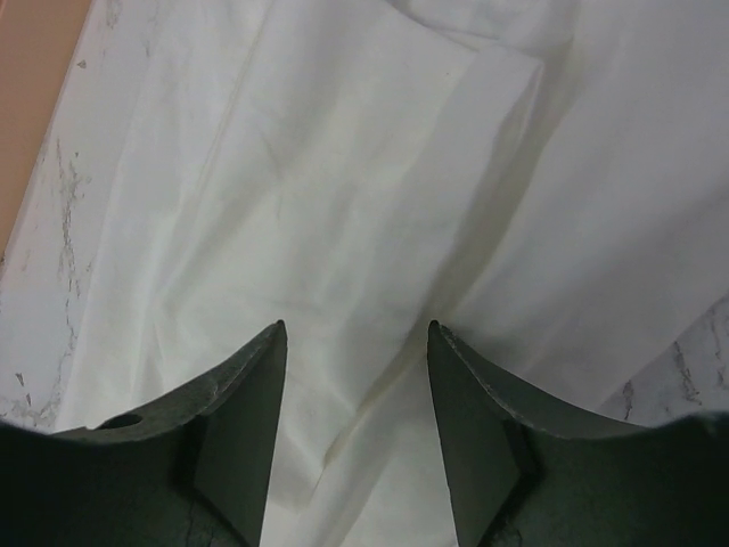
Operator: If I'm looking through this camera, how far away is the spot at (638, 42), in cm? Tell me briefly.
Robot: Approximately 12.8 centimetres.
Operator: what is distance of the spot at (548, 253) to the camera
Use cm. Tell me briefly.
Robot: About 13.5 centimetres from the camera.
Operator: Distance, the spot at (515, 466) to the spot at (265, 409), in cm? Tell me briefly.
Robot: Approximately 6.8 centimetres.
Operator: depth from camera for the spot at (56, 226)
Use cm. Tell me briefly.
Robot: The spot at (56, 226) sits about 30.8 centimetres away.
Operator: The spot at (122, 292) and the spot at (56, 226): distance, in cm? Tell me briefly.
Robot: I'd say 13.7 centimetres.
Operator: the depth at the spot at (122, 292), in cm? Tell me briefly.
Robot: About 21.9 centimetres from the camera.
Operator: Depth order question: does the spot at (515, 466) come after the spot at (549, 152) going away from the camera? Return a boolean.
Robot: False
